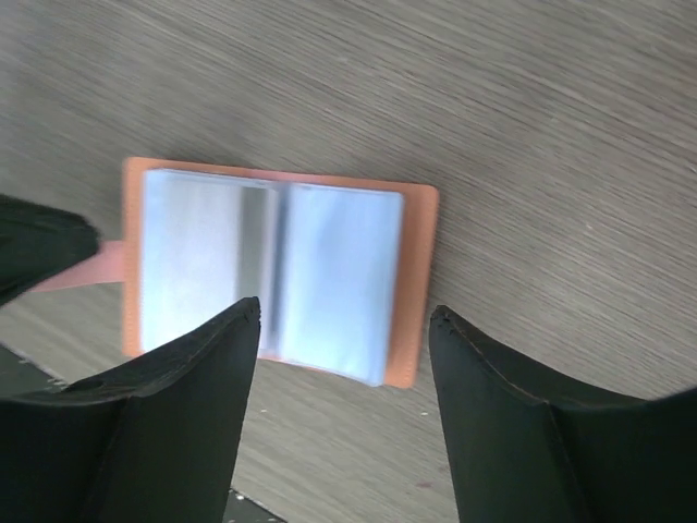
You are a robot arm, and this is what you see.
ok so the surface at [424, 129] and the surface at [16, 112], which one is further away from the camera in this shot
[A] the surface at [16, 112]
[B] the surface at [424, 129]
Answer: [A] the surface at [16, 112]
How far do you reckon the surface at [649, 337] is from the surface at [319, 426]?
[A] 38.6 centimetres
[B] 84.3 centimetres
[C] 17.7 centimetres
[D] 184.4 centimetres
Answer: [C] 17.7 centimetres
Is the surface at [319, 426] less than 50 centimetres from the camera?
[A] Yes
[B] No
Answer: [A] Yes
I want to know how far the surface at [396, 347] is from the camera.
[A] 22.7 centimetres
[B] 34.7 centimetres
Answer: [A] 22.7 centimetres
